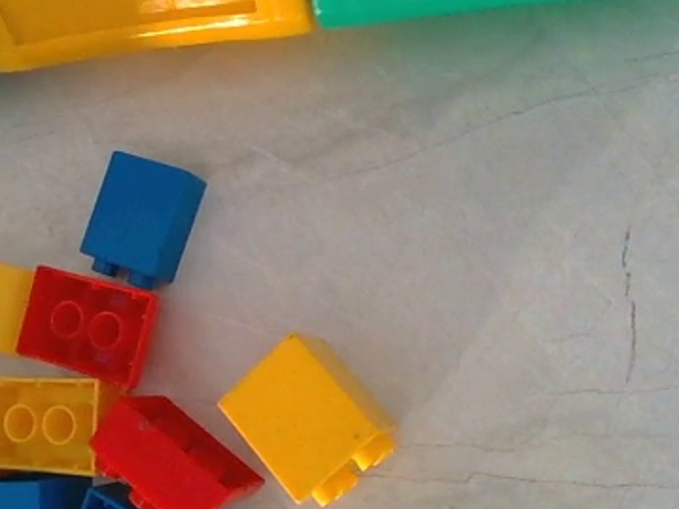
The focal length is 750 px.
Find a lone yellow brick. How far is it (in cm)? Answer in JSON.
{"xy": [307, 419], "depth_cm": 21.2}
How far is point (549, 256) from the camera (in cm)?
22.5
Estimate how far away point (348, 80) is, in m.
0.252
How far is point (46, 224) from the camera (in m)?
0.287
